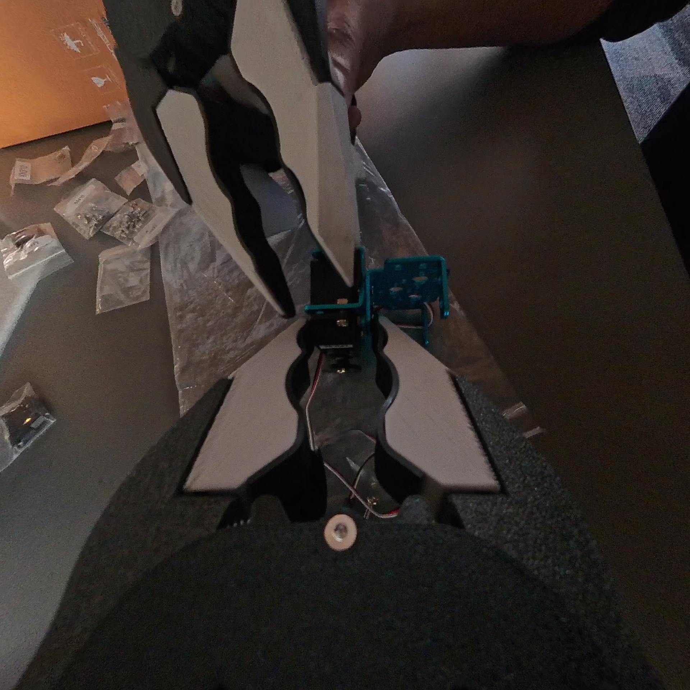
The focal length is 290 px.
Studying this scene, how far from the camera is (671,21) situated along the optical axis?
1.334 metres

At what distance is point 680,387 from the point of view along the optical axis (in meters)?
0.142

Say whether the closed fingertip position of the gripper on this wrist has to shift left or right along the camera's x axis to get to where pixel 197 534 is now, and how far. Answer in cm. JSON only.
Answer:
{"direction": "left", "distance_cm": 2.8}

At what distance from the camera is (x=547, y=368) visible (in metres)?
0.154

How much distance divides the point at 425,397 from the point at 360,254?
65mm

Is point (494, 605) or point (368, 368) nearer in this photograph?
point (494, 605)

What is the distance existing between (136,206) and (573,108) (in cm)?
34.9

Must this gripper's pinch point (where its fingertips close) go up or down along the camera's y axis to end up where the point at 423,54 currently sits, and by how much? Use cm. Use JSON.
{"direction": "up", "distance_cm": 25.0}

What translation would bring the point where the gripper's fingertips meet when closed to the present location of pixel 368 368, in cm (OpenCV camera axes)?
(1.3, 2.8, 1.3)

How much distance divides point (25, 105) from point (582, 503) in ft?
1.685

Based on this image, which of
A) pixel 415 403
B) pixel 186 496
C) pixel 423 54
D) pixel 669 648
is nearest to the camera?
pixel 186 496

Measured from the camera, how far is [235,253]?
12.4 centimetres

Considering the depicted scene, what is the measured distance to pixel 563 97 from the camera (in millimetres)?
222

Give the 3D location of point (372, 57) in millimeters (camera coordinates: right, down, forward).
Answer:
(18, -182, 184)

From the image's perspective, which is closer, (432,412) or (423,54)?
(432,412)

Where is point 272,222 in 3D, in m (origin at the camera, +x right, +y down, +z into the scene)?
(-0.037, -0.063, 0.148)

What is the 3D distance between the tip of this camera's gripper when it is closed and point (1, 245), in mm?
294

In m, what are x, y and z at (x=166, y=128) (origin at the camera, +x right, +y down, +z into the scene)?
(-0.075, -0.092, 0.123)

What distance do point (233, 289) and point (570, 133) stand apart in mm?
265

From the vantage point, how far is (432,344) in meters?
0.167

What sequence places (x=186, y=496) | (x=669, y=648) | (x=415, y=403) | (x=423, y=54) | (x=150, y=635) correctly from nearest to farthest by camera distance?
(x=150, y=635)
(x=186, y=496)
(x=415, y=403)
(x=669, y=648)
(x=423, y=54)

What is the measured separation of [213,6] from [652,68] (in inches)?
81.85

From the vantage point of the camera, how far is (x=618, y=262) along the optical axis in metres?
0.169

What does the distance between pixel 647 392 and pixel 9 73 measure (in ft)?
1.679

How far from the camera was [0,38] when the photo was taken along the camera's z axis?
0.226 metres

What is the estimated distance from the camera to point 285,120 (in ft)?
0.325

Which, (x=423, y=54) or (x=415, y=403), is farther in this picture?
(x=423, y=54)
